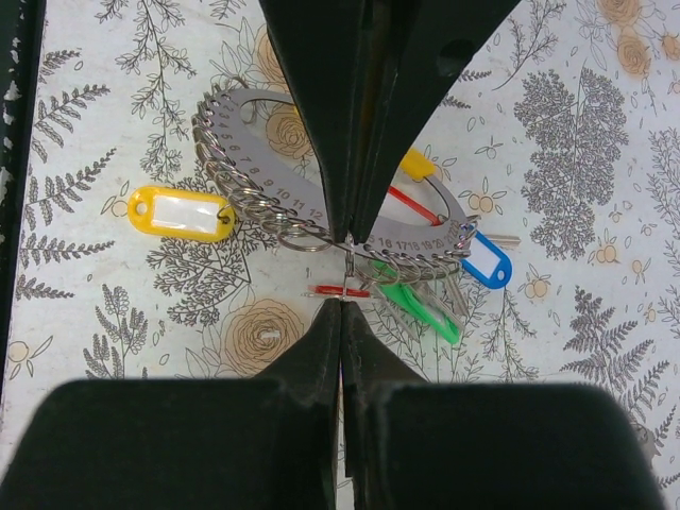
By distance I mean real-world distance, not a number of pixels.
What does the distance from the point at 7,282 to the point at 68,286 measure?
2.4 cm

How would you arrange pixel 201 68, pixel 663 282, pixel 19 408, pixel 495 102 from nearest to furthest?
pixel 19 408 → pixel 201 68 → pixel 495 102 → pixel 663 282

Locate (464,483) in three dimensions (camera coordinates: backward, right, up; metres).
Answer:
(-0.029, 0.009, -0.016)

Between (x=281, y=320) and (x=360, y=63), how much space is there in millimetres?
142

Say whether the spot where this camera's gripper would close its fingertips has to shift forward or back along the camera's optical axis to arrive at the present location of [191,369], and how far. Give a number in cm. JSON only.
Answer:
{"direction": "forward", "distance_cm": 4.2}

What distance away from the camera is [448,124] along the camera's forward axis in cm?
23.8

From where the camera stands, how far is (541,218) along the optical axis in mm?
251

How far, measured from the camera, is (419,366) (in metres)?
0.222

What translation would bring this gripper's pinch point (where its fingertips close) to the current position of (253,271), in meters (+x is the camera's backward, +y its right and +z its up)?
(-0.053, -0.043, 0.013)

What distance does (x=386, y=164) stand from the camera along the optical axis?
11.4 cm

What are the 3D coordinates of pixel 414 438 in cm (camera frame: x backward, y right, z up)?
(-3.1, 0.5, -1.4)

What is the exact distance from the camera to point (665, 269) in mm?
277

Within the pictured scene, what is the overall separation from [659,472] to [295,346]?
29.1 centimetres

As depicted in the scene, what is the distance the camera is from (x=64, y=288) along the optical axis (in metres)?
0.179

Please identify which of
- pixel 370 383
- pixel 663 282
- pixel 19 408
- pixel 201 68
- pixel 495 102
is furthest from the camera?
pixel 663 282

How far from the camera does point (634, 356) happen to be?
26.4cm

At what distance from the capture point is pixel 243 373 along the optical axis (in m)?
0.198

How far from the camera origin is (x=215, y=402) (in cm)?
3.3

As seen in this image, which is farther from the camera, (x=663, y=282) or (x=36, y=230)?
(x=663, y=282)

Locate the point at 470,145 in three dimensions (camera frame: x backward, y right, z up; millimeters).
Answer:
(-241, 73, 67)

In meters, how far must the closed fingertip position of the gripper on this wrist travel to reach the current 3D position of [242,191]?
0.057

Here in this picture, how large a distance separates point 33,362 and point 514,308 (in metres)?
0.241

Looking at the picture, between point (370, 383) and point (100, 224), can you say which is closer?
point (370, 383)

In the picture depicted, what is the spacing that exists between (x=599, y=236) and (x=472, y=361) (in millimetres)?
121

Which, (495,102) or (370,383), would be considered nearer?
(370,383)

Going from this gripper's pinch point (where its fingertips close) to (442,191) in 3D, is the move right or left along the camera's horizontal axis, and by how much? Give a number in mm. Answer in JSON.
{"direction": "right", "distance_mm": 52}

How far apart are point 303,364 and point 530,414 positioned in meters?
0.061
